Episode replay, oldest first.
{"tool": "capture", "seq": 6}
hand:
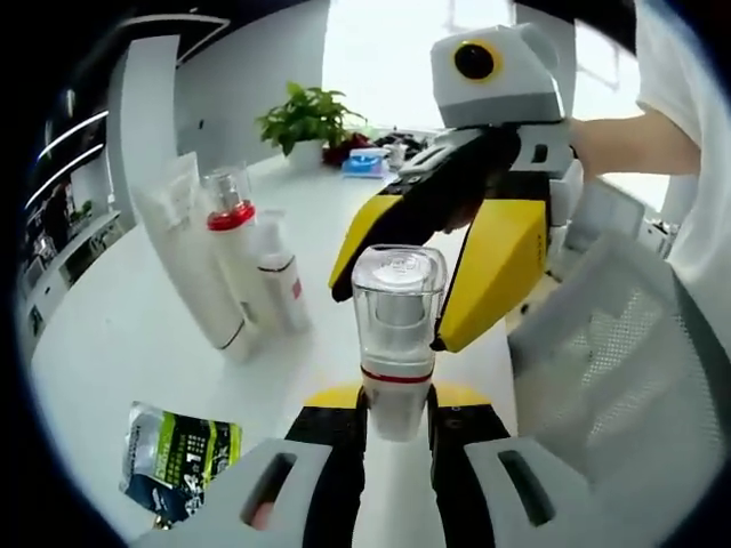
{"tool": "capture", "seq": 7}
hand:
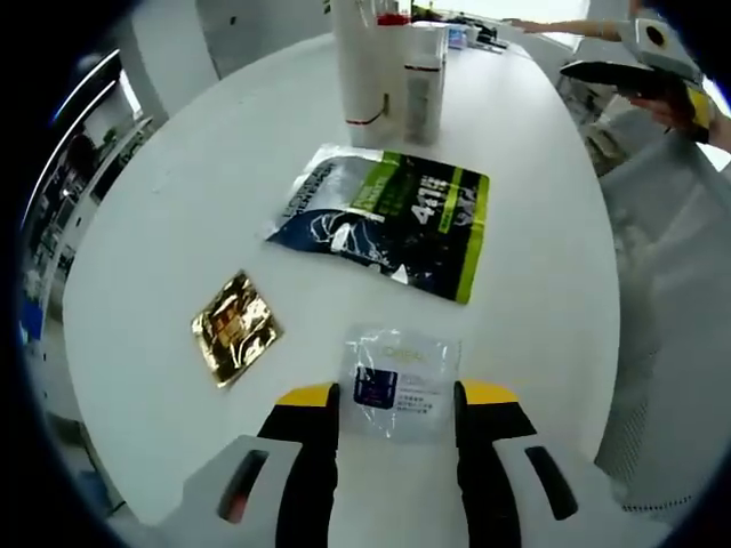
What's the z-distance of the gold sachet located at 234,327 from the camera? Approximately 13.9 centimeters.
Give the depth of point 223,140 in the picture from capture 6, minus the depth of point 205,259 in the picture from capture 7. 176.0 centimeters.
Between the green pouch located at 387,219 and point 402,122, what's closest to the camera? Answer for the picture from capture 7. The green pouch located at 387,219.
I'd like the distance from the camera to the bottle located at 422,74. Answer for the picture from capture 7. Approximately 13.5 centimeters.
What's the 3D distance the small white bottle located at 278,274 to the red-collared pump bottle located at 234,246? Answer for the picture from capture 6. Approximately 4.4 centimeters.
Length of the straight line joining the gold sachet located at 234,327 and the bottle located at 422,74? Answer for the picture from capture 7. Approximately 23.2 centimeters.
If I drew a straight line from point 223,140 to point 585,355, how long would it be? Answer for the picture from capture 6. Approximately 320.3 centimeters.
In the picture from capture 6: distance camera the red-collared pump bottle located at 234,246 Approximately 16.3 centimeters.
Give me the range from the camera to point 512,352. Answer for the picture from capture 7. Approximately 12.9 centimeters.
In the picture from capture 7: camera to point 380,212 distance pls Approximately 16.6 centimeters.
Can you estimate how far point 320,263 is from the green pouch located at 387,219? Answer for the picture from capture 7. Approximately 5.5 centimeters.
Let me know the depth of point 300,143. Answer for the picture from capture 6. Approximately 71.1 centimeters.
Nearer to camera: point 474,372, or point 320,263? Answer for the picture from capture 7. Point 474,372.
